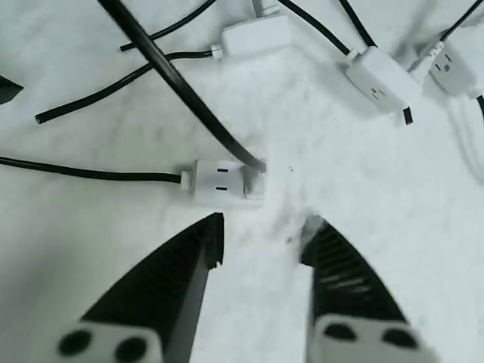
Sanity check: how long is the white outlet socket seen at (217,182) really? Report lengths in mm.
Answer:
55 millimetres
What's the white outlet socket seen at (217,182)'s width? Report lengths in mm.
Answer:
32 millimetres
